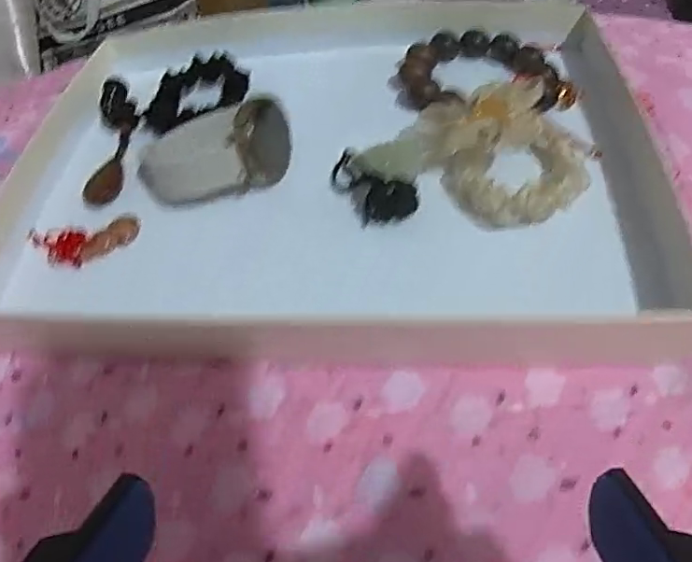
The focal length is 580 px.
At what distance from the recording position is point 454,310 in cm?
22.8

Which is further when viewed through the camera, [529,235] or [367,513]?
[529,235]

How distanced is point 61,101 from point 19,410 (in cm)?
19.7

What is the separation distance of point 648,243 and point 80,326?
0.243 m

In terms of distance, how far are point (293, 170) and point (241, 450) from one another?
149mm

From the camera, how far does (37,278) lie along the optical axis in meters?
0.270

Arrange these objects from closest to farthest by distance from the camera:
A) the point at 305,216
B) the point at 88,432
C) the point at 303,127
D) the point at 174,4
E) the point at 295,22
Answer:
1. the point at 88,432
2. the point at 305,216
3. the point at 303,127
4. the point at 295,22
5. the point at 174,4

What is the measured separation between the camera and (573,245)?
241mm

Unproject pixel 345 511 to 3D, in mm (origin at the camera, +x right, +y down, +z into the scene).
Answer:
(-1, 78, 184)

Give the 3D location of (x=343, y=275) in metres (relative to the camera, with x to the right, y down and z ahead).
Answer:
(-0.001, -0.002, 0.245)

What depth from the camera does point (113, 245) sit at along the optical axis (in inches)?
10.72

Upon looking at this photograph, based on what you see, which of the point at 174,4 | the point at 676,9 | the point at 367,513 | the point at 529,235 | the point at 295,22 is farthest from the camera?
the point at 676,9

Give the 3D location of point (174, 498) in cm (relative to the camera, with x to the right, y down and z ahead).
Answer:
(-6.3, 7.8, 19.3)

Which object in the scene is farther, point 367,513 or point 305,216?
point 305,216

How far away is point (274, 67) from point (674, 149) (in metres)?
0.249

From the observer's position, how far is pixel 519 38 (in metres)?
0.340

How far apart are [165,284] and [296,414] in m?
0.093

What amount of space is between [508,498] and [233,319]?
0.113 metres

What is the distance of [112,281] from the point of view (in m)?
0.261

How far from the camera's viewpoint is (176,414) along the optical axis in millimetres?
215

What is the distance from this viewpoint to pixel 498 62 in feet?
1.093

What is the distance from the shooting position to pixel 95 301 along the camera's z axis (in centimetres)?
25.6

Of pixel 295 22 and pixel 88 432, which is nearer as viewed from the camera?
pixel 88 432
